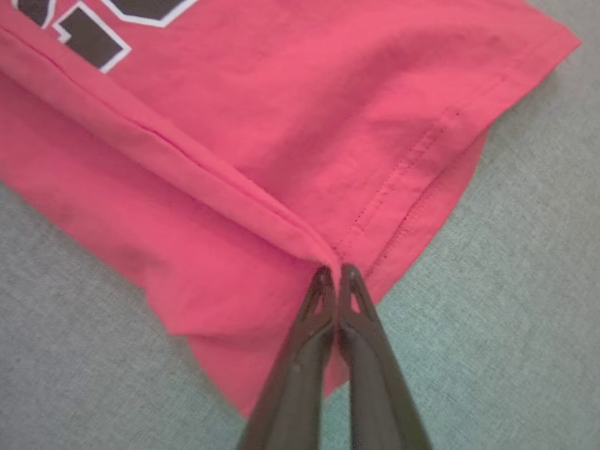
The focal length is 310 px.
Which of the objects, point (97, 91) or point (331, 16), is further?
point (331, 16)

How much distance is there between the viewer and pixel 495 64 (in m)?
0.142

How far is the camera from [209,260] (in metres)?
0.121

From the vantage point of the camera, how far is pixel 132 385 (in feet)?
0.415

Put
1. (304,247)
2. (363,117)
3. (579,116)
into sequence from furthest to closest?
1. (579,116)
2. (363,117)
3. (304,247)

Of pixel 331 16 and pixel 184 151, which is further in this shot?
pixel 331 16

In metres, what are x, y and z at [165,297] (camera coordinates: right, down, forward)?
(-0.050, 0.027, 0.118)

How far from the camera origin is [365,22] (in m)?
0.143

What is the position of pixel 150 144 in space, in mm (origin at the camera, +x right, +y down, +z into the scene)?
(-53, -28, 118)

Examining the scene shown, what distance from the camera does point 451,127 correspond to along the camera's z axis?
0.133m

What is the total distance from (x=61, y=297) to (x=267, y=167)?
0.319 ft

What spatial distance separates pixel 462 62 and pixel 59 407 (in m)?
0.232

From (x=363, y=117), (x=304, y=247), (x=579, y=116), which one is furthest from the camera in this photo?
(x=579, y=116)

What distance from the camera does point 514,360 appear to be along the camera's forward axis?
13.8 centimetres

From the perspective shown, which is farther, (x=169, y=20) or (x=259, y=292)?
(x=169, y=20)

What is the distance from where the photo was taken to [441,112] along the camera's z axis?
0.441ft

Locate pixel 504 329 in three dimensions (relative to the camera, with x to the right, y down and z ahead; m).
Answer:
(0.102, 0.052, 0.139)

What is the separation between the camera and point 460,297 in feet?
0.457

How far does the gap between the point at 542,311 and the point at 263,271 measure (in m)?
0.144

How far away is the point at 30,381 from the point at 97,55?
0.135m

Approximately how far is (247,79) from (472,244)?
0.128 m

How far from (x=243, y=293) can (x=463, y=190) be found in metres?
0.113

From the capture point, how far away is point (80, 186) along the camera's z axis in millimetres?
124
